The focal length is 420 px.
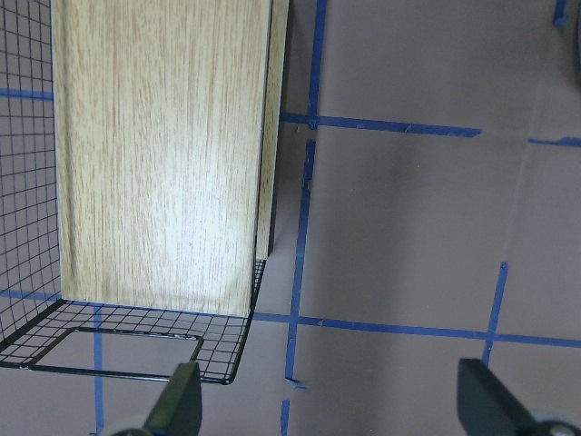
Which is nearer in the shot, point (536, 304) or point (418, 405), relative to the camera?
point (536, 304)

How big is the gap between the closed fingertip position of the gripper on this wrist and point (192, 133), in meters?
0.220

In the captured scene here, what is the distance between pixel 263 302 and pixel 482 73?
0.355m

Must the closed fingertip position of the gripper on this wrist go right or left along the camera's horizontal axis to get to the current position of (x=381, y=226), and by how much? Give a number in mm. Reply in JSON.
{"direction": "right", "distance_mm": 90}

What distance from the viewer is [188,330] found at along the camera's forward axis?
0.489 meters

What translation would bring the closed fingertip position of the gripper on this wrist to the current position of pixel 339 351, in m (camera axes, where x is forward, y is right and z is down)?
(0.362, 0.046, 0.107)

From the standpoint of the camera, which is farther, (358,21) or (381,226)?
(381,226)

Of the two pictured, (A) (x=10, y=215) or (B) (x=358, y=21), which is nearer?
(B) (x=358, y=21)

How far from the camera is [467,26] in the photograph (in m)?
0.437

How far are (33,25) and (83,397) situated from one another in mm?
446

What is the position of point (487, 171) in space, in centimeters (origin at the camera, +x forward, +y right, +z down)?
(47.0, 21.7, -5.4)

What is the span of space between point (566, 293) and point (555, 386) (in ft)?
0.410

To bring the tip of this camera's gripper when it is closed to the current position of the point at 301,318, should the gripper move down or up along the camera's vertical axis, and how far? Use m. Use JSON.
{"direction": "down", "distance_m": 0.063}

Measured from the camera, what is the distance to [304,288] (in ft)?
1.657

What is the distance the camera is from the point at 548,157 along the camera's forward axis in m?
0.466

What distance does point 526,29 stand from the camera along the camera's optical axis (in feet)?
1.433

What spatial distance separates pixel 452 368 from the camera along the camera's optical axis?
525 millimetres

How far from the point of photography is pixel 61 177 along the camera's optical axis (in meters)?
0.347

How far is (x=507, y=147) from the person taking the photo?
0.464m

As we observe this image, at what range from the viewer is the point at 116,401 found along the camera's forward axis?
543 millimetres

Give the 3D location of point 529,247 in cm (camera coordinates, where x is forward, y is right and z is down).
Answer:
(48.9, 27.5, 3.2)

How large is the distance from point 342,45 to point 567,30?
23.5 centimetres

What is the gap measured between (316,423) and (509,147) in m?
0.411

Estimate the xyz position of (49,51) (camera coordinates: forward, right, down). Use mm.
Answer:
(451, -262, -181)

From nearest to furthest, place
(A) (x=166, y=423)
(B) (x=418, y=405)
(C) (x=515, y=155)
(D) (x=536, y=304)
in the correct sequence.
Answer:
(A) (x=166, y=423) < (C) (x=515, y=155) < (D) (x=536, y=304) < (B) (x=418, y=405)

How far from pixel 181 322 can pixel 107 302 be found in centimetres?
15.0

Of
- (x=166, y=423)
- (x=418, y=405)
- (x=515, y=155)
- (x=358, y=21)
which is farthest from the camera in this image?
(x=418, y=405)
